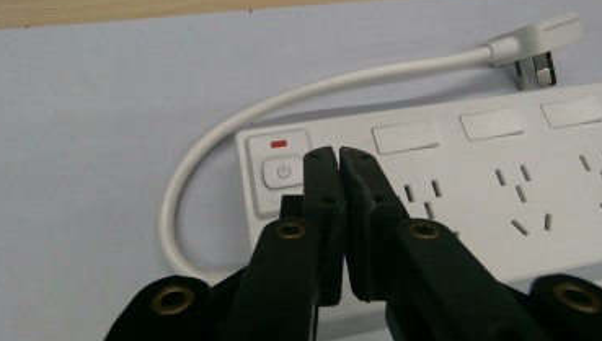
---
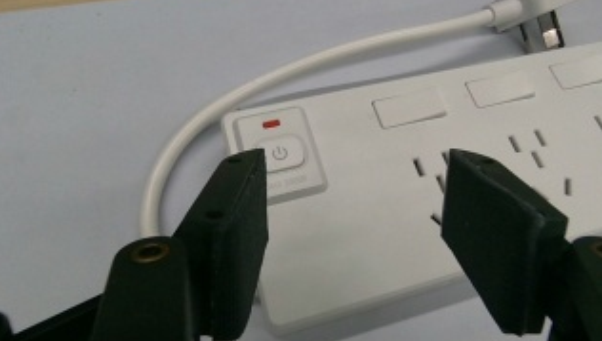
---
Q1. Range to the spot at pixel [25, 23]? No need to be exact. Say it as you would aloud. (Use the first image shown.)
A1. nine inches

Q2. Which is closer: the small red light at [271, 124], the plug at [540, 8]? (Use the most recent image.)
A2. the small red light

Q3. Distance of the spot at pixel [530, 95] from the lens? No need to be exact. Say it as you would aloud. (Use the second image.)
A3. seven inches

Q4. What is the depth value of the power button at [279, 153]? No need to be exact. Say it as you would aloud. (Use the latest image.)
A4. six inches

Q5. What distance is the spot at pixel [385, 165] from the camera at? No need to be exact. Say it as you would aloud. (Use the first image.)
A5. six inches

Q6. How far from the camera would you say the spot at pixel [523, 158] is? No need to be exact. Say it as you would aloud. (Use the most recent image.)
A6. six inches

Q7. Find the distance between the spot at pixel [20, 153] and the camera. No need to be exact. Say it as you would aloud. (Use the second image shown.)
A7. seven inches

